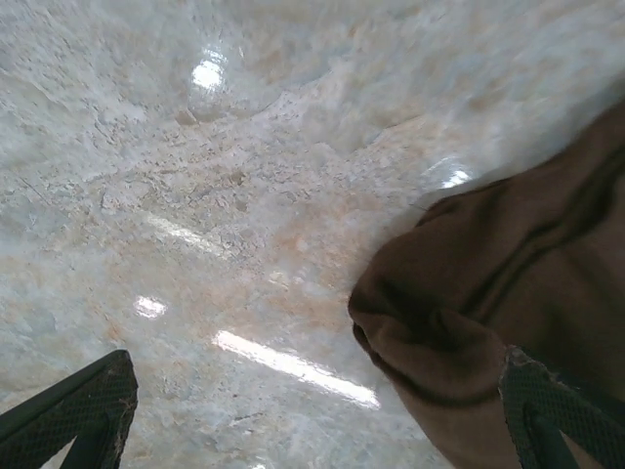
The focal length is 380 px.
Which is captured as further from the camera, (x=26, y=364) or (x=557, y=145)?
(x=26, y=364)

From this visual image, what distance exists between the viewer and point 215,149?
175 millimetres

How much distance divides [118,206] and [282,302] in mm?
91

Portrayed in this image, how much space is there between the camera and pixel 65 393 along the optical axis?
0.233ft

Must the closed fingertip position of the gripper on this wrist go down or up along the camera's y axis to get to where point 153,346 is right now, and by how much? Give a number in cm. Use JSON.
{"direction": "down", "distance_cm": 2.3}

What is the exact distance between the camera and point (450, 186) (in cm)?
18.0

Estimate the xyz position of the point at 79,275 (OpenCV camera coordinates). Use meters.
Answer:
(-0.115, 0.018, 0.187)

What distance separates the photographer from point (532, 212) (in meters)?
0.175

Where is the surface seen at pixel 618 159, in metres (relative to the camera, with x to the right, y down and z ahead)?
(0.138, -0.035, 0.170)

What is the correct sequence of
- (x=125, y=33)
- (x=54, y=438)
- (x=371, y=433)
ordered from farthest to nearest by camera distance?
1. (x=371, y=433)
2. (x=125, y=33)
3. (x=54, y=438)

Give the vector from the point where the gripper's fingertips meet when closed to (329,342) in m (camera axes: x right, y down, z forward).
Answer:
(0.008, 0.021, 0.102)

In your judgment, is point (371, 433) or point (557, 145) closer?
point (557, 145)

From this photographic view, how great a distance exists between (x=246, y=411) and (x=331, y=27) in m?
0.195

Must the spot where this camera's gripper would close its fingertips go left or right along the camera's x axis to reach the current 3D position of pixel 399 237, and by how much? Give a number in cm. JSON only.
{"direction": "right", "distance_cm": 4.0}

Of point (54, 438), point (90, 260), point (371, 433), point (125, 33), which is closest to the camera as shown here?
point (54, 438)

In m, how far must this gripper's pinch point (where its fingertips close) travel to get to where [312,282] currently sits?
0.095

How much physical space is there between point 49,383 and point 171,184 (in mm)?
128

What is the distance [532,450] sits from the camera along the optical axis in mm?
81

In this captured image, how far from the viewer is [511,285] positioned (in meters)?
0.184

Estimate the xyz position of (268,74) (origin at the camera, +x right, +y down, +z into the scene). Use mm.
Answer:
(-19, -72, 168)

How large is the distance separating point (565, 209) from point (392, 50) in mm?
108

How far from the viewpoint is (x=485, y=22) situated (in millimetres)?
164

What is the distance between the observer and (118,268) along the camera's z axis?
187 millimetres

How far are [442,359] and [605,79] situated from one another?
0.475 ft

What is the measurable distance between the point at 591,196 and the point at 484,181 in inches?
1.89

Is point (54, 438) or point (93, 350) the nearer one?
point (54, 438)

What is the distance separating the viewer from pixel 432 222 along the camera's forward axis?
17.8cm
